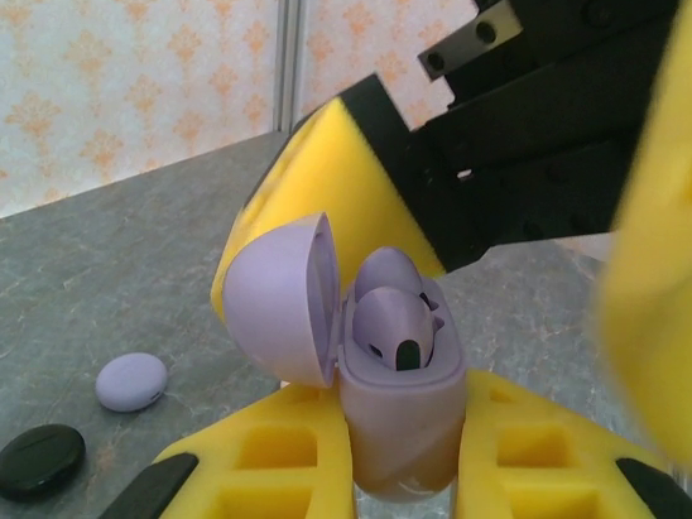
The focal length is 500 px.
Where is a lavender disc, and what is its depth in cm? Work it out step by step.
Position in the image: (130, 379)
Edges: (131, 352), (131, 411)
Size in pixels = 411 − 352 = 59 px
Real size ≈ 4.7 cm
Depth = focal length × real size ÷ size in pixels = 500 × 4.7 ÷ 59 = 39.8 cm
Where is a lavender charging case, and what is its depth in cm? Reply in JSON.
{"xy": [404, 412], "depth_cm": 6.8}
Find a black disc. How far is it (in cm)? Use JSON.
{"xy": [38, 460], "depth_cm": 31.4}
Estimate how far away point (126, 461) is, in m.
0.340
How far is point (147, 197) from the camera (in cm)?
63.9
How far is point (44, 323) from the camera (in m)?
0.432
